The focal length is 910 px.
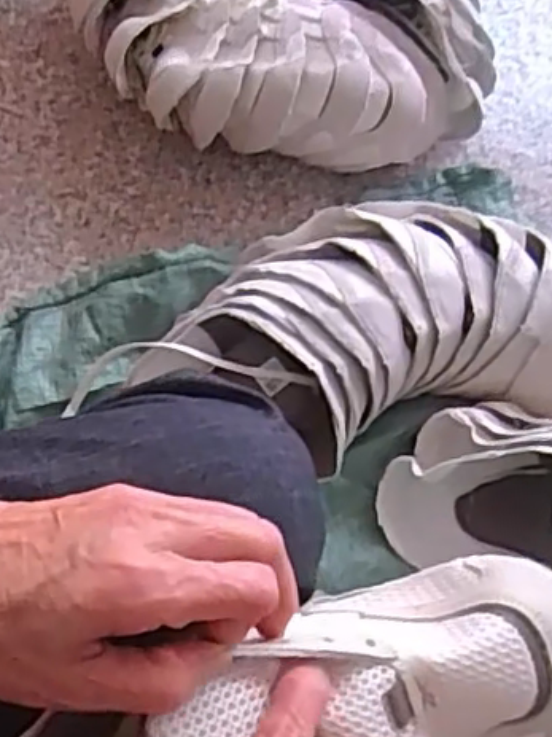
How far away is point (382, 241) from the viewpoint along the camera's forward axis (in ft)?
2.45

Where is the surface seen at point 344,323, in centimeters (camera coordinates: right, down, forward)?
(5.2, -3.4, 70.7)

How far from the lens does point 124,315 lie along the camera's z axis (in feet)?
2.51

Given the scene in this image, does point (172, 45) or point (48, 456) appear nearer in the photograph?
point (48, 456)

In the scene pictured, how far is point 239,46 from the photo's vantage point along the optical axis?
0.78m

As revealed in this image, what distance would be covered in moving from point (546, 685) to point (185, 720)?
136mm

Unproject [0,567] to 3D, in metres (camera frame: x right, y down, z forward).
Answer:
(-0.085, 0.062, 0.277)

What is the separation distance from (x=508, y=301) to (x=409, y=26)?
0.30 m

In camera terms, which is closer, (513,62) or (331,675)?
(331,675)

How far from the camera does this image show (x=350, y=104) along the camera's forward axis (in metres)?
0.78

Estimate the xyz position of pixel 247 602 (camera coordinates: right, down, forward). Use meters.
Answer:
(-0.009, 0.075, 0.291)

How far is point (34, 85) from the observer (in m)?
0.90

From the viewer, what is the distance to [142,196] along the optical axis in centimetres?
86.0

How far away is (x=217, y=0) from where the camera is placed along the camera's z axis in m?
0.79

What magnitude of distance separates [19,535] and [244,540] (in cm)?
7.3

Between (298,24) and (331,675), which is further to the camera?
(298,24)

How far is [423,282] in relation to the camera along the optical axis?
71.7cm

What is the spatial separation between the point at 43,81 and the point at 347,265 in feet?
1.27

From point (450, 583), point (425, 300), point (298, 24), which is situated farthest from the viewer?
point (298, 24)

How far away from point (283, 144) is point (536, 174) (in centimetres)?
26.3

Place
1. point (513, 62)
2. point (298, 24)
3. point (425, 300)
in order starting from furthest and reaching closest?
point (513, 62), point (298, 24), point (425, 300)

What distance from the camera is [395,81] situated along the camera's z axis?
31.60 inches

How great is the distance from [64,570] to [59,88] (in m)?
0.72
